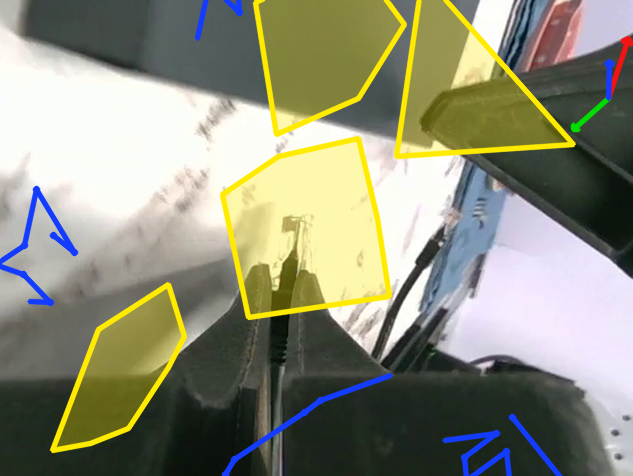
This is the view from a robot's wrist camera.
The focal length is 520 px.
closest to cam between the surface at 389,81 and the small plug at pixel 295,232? the surface at 389,81
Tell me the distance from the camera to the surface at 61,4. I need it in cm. 7.0 centimetres
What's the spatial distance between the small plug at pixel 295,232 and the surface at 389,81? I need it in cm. 6.0 centimetres
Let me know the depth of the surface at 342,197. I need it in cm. 20.9 centimetres
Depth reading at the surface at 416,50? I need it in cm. 15.0 centimetres
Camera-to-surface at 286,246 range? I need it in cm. 17.7 centimetres
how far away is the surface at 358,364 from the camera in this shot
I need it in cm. 8.2 centimetres
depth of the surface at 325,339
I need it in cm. 9.3 centimetres
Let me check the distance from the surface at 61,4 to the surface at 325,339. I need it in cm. 6.7 centimetres
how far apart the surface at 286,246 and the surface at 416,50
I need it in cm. 7.5 centimetres
